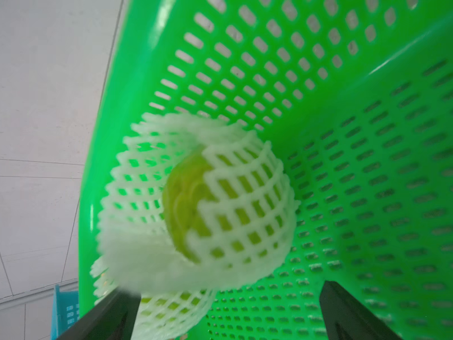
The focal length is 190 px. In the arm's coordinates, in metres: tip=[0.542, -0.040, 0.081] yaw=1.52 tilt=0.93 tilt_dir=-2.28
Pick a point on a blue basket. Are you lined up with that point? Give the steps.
Blue basket: at (66, 299)
Where the gripper would land, going straight down: (288, 261)
Error right in the image ≈ -0.393 m
Error up in the image ≈ -0.142 m
Image right, in the arm's axes = (cos(yaw), sin(yaw)) = (cos(1.52), sin(1.52)) = (0.051, 0.999)
Image up, in the arm's axes = (-sin(yaw), cos(yaw)) = (-0.999, 0.051)
Move = error right * image right + error up * image up = -0.393 * (0.051, 0.999) + (-0.142) * (-0.999, 0.051) = (0.122, -0.400) m
Goal = tip + move = (0.542, -0.040) + (0.122, -0.400) = (0.664, -0.440) m
Distance to move = sqrt(0.122^2 + (-0.400)^2) = 0.418 m
Lined up (within 0.02 m)? 0.418 >= 0.02, so no
